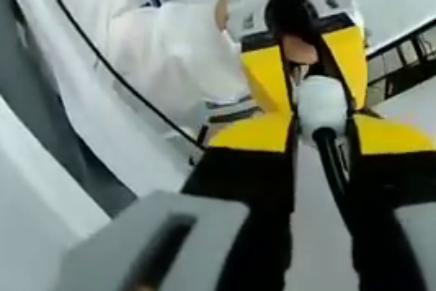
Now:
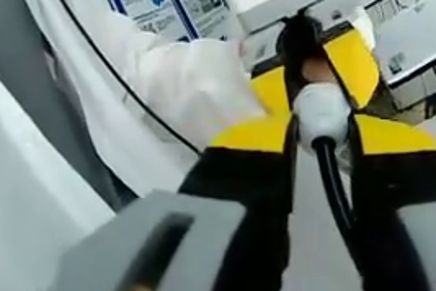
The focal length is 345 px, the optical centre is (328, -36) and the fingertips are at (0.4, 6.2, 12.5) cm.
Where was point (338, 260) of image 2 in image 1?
[332, 252]
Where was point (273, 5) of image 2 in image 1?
out of view
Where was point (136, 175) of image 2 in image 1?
[107, 147]
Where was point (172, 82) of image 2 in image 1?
[143, 48]
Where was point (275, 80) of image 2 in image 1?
[270, 61]
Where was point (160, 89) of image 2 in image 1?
[131, 55]
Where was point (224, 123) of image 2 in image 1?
[199, 93]
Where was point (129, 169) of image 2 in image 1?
[100, 139]
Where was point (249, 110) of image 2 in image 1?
[224, 78]
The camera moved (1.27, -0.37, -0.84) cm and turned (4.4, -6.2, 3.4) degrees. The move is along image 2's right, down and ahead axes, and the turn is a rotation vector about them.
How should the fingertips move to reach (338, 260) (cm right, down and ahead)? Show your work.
In image 1: (332, 252)
Lens distortion: too large to triangulate
Estimated depth ≈ 24.1 cm
Right of the camera ≈ 1.0 cm
Down from the camera ≈ 28.6 cm
Offset = (right, down, depth) - fingertips = (1.0, 28.6, 24.1) - (0.4, 6.2, 12.5) = (0.6, 22.4, 11.6) cm
Would closing now pinch that exact spot? no
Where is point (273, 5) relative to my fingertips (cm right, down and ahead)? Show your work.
In image 1: out of view, so can't triangulate
Estimated depth ≈ 24.9 cm
Right of the camera = (x - centre x) × depth / focal length = (273 - 328) × 24.9 / 345 = -4.0 cm
Down from the camera = (y - centre y) × depth / focal length = (5 - (-36)) × 24.9 / 345 = 3.0 cm
Offset = (right, down, depth) - fingertips = (-4.0, 3.0, 24.9) - (0.4, 6.2, 12.5) = (-4.4, -3.2, 12.4) cm
Would closing now pinch that exact spot? no
